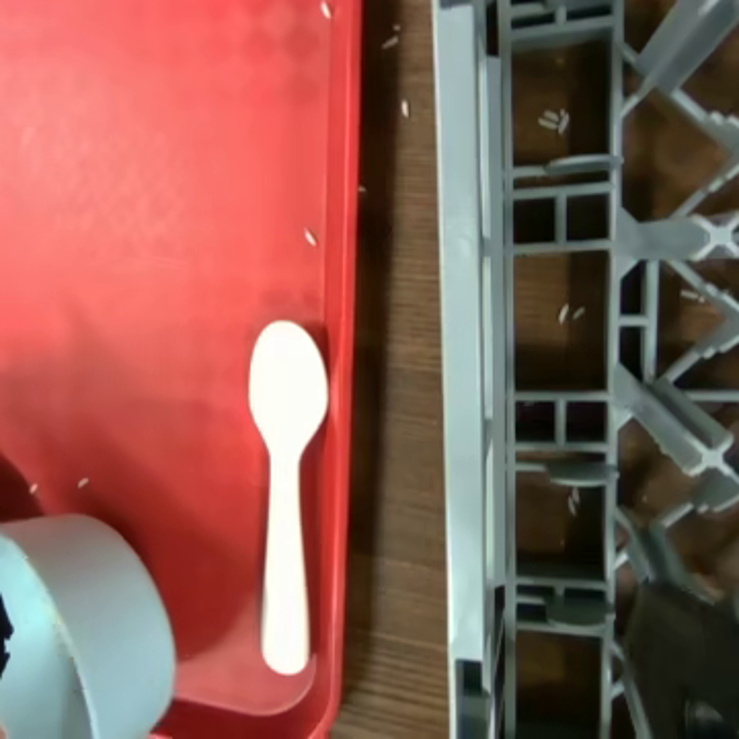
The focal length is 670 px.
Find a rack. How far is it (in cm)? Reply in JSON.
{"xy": [649, 308], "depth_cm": 22.2}
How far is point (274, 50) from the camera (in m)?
0.26
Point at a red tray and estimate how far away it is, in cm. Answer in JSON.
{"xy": [74, 206], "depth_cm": 29.4}
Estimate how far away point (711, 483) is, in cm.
22.4
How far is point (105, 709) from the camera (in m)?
0.25
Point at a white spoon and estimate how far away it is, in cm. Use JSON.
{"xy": [286, 512], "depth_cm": 27.9}
